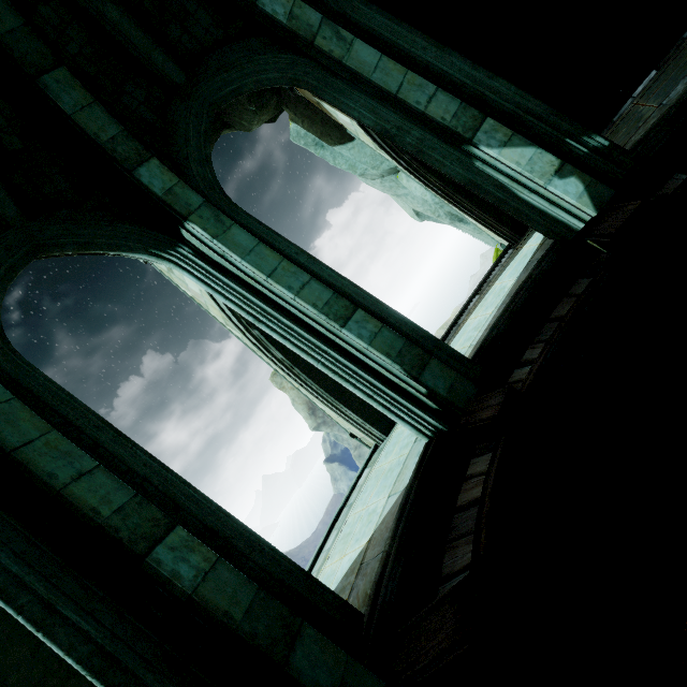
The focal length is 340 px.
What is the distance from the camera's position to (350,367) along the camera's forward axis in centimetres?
482

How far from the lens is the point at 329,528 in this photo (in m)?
7.05

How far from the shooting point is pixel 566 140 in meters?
4.54

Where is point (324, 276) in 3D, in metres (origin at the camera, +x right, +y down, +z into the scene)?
(-0.27, -0.98, 5.02)

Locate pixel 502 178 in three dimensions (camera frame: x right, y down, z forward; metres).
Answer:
(2.26, -2.33, 4.86)

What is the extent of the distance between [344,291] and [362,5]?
3988mm

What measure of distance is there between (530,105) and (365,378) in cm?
428

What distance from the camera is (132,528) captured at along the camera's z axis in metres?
2.47

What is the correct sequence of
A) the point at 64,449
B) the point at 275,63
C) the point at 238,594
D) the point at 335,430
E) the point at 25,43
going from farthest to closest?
the point at 335,430, the point at 275,63, the point at 25,43, the point at 64,449, the point at 238,594

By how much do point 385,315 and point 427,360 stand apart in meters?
0.91

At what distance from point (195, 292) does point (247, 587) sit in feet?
19.2

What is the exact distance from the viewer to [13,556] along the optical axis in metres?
2.25

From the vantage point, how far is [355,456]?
44375mm

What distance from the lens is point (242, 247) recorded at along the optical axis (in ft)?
15.6

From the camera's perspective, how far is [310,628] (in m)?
2.54

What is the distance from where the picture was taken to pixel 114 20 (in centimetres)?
463

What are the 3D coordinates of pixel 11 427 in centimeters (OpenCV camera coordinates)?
(-251, 64, 260)

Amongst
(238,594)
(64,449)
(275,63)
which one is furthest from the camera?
(275,63)

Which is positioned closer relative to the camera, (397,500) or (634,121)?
(397,500)

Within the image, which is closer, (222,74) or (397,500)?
(397,500)

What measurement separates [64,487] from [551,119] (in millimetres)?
6578

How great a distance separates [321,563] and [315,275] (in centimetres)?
510

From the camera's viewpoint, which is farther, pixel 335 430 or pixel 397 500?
pixel 335 430
